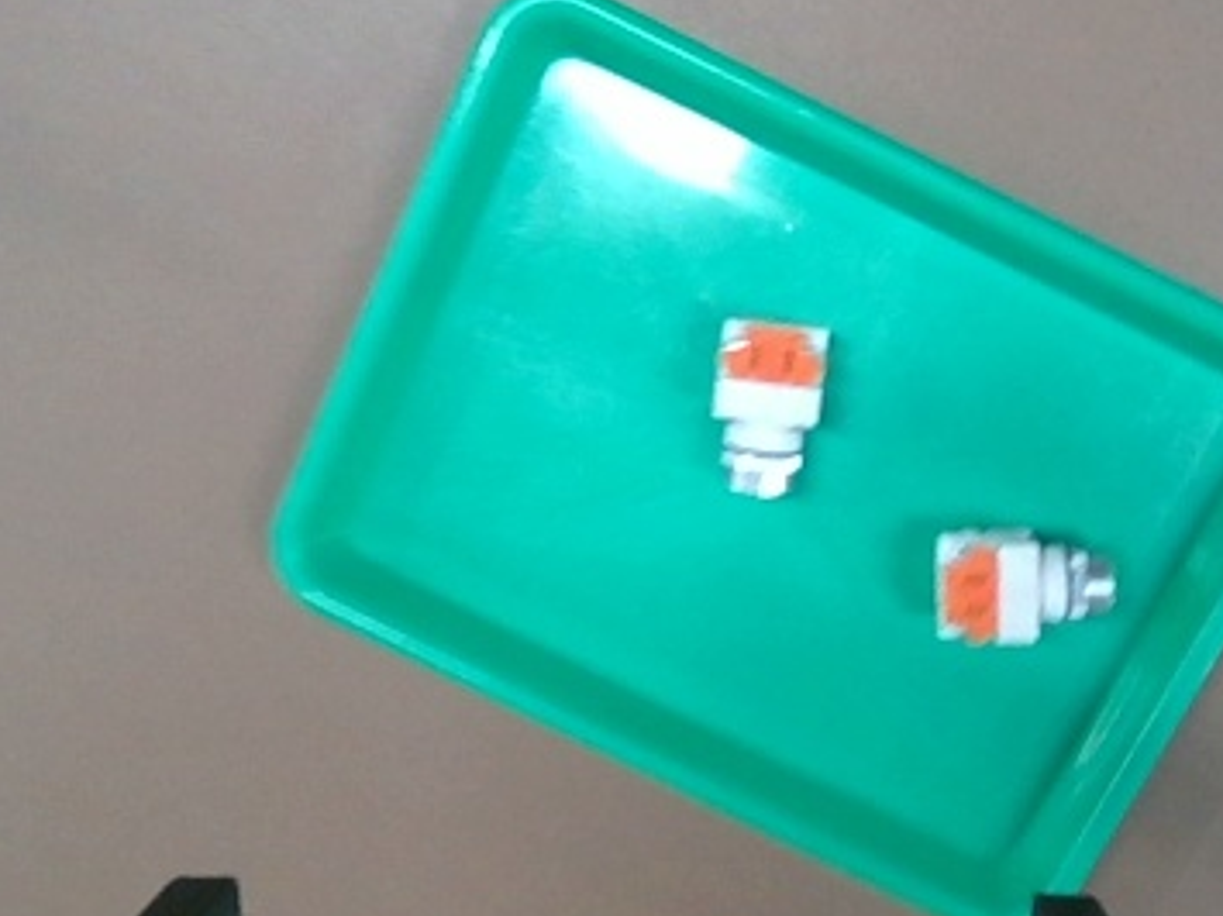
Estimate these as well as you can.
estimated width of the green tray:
34 cm
